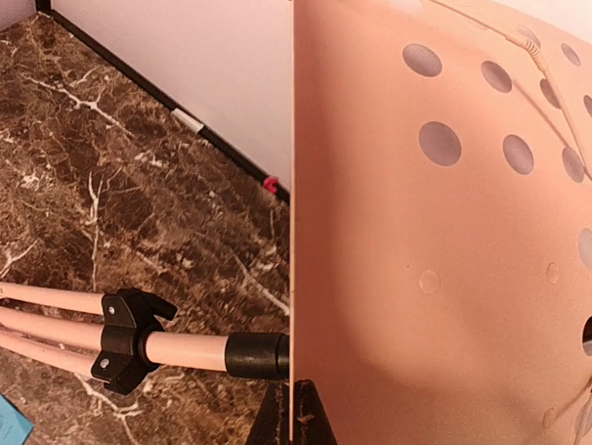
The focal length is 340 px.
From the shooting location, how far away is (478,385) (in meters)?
0.097

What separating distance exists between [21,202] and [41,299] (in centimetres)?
25.0

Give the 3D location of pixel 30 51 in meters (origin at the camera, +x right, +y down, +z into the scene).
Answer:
(-0.503, -0.327, 0.439)

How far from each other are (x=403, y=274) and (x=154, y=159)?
0.439m

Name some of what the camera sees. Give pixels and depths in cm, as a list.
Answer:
- pole [181, 348]: 15.8 cm

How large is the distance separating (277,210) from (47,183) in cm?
34.3

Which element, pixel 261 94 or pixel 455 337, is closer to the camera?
pixel 455 337

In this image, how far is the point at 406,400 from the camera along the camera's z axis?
0.095 meters

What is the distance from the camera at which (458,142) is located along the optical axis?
11.8cm

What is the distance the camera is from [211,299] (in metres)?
0.405

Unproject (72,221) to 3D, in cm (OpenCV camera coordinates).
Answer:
(-29.2, -0.1, 37.1)

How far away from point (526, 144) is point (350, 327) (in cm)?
11.5

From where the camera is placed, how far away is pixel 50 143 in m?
0.396

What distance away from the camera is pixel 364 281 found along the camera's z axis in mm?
104

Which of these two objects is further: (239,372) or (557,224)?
(239,372)

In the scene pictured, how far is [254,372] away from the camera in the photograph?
0.146 meters

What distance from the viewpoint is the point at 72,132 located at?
1.371ft

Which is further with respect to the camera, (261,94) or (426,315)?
(261,94)
